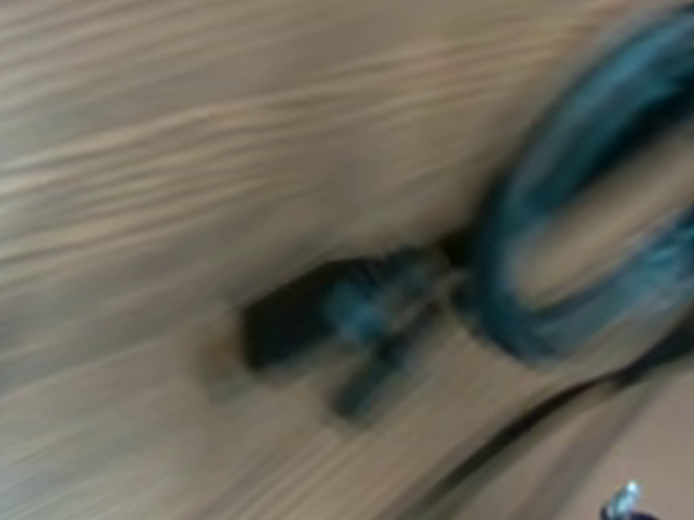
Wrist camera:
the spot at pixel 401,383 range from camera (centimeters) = 46
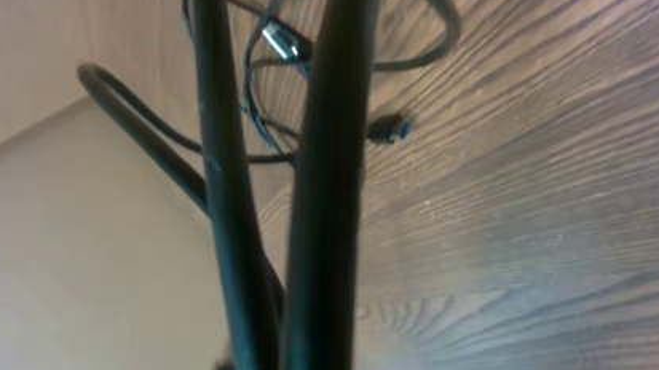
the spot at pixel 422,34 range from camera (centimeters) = 28
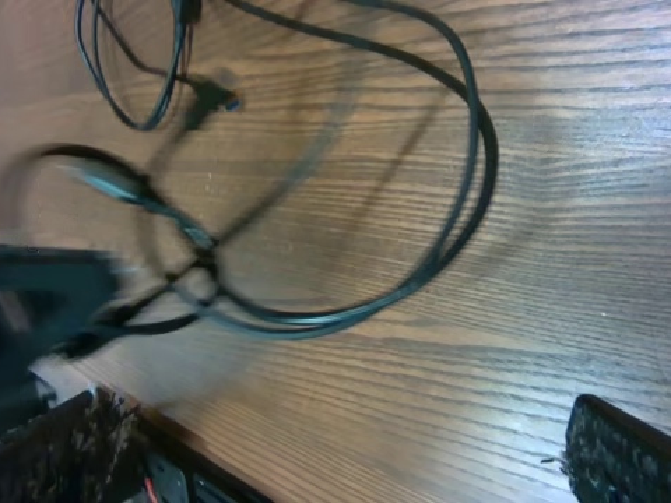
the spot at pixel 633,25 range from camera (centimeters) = 17
